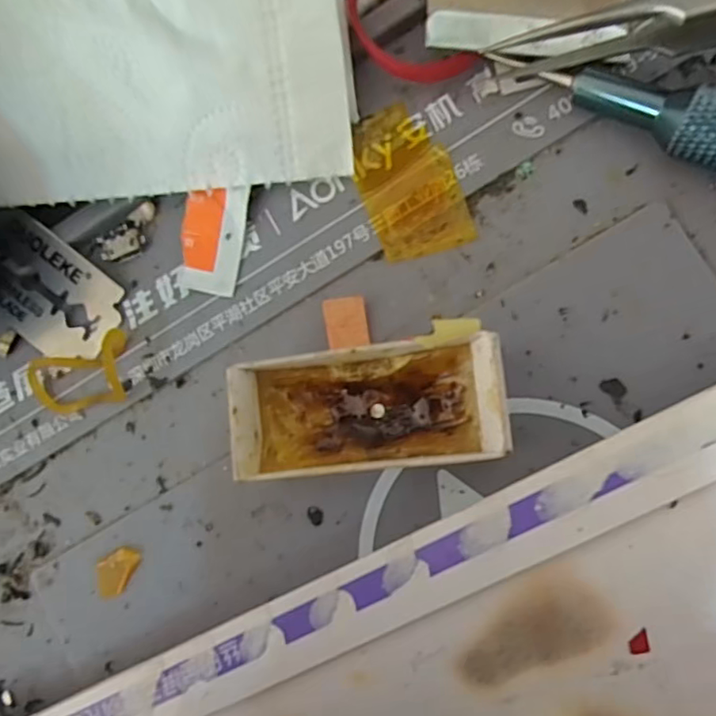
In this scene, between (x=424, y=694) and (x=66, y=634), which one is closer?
(x=424, y=694)

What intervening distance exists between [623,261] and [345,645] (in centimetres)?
8.8

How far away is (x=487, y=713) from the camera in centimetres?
9.4

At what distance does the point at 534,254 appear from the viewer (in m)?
0.11

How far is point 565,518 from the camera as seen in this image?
0.299ft

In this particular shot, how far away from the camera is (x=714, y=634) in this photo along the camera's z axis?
8.9cm

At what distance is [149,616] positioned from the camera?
0.12 metres

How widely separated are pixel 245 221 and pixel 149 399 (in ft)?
0.14

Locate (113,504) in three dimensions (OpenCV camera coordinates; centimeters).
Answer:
(-5.3, 3.2, 12.3)

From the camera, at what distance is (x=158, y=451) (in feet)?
0.40

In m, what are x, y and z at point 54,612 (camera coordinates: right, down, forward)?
(-0.066, 0.055, 0.121)

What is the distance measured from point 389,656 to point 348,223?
8.4 centimetres

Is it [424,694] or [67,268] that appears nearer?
[424,694]

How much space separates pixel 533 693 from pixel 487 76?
4.58 inches

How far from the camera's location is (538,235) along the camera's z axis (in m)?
0.11

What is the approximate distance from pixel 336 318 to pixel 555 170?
0.05m

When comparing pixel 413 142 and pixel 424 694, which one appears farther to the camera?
pixel 413 142

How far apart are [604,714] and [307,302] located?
0.306 feet

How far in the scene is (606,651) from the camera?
9.1cm

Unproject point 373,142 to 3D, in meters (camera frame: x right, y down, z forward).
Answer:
(0.003, -0.044, 0.122)

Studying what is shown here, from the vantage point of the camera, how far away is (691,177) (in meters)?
0.11
